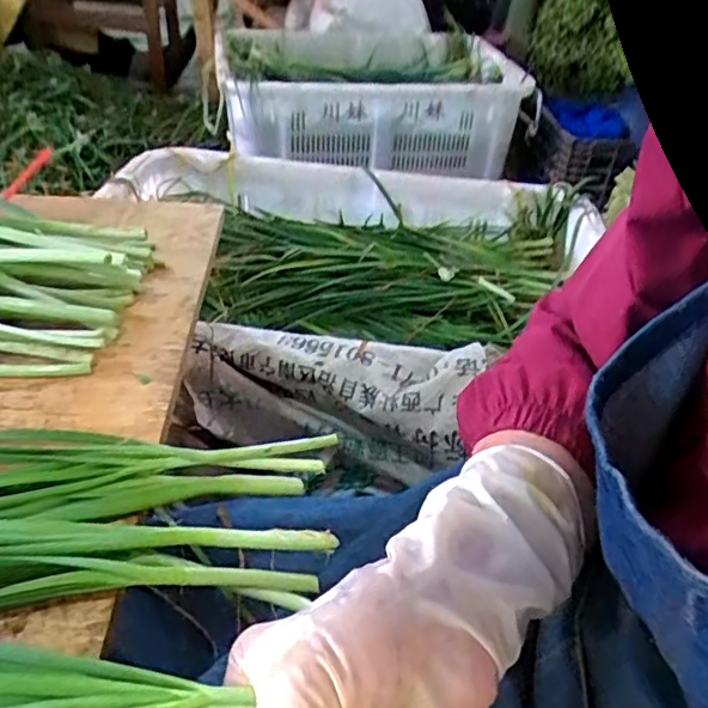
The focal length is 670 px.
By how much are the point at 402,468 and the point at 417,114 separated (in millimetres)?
844

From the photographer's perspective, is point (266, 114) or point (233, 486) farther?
point (266, 114)

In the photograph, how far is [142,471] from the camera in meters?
0.313

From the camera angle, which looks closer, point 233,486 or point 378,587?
point 378,587

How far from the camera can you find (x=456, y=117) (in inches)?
51.87

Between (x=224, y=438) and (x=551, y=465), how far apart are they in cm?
51.5

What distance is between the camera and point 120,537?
0.902 feet

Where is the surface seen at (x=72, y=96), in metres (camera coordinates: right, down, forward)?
(-0.602, -0.551, 1.433)

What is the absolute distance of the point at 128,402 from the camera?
365 millimetres

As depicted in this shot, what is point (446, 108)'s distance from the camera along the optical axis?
1298mm

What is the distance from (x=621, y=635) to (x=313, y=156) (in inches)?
46.36

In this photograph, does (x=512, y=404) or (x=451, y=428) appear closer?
(x=512, y=404)

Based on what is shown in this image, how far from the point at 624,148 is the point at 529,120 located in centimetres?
21.4

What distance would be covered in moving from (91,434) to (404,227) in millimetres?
718

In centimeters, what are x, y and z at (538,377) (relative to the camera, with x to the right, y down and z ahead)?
(8.8, 1.1, 31.6)

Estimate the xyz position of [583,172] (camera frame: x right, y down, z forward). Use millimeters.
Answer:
(460, -364, 1336)

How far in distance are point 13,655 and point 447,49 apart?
1.558 metres

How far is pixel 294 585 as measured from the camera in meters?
0.282

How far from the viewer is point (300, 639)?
0.208 metres

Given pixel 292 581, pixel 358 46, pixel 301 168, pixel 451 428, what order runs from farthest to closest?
pixel 358 46 → pixel 301 168 → pixel 451 428 → pixel 292 581

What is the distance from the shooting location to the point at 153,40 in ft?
5.590

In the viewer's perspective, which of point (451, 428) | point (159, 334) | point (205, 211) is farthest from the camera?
point (451, 428)

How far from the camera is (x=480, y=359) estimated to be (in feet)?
2.025
